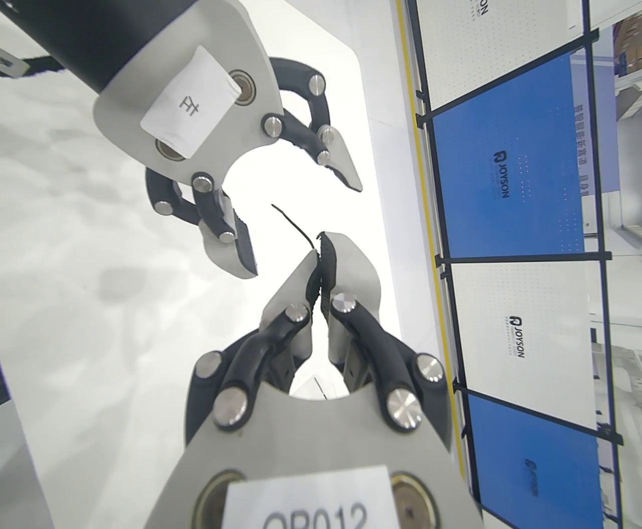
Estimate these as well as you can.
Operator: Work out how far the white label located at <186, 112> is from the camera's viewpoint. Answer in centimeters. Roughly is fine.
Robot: 9 cm
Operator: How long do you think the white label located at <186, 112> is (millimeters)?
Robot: 39 mm
